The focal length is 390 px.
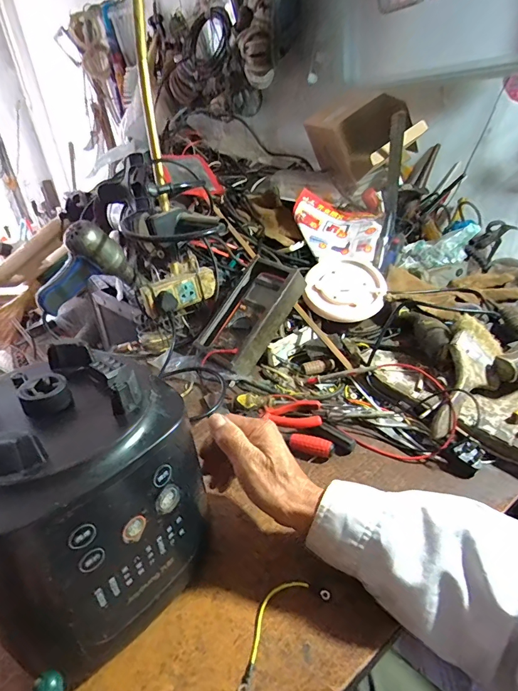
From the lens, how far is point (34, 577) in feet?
0.829

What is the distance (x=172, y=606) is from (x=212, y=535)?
3.00 inches

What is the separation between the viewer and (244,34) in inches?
45.63

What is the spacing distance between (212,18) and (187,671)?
1678 mm

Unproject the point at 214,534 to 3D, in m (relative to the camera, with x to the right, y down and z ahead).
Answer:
(-0.048, 0.203, 0.418)

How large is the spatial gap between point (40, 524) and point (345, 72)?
1.189 m

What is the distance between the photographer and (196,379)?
25.75 inches

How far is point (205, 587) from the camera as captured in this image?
379mm

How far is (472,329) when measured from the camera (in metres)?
0.583

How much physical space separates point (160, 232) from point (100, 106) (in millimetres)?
2090

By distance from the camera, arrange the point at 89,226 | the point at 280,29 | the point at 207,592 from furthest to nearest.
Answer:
the point at 280,29
the point at 89,226
the point at 207,592

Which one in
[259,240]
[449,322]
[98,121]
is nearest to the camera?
[449,322]

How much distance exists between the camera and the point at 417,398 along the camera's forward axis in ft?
1.854

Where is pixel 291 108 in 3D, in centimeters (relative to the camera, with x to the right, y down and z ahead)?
(10.7, -78.6, 129.4)

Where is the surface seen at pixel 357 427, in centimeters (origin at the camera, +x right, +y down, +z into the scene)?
(14.0, 11.6, 55.3)

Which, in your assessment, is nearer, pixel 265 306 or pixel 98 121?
pixel 265 306

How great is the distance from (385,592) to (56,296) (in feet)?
1.861

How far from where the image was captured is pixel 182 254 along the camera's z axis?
77.1 cm

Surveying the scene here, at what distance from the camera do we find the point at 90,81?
85.25 inches

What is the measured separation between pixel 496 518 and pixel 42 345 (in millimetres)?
2049

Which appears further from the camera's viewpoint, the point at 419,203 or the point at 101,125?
the point at 101,125

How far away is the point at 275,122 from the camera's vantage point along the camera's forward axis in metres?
1.386

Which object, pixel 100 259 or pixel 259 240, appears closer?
pixel 100 259
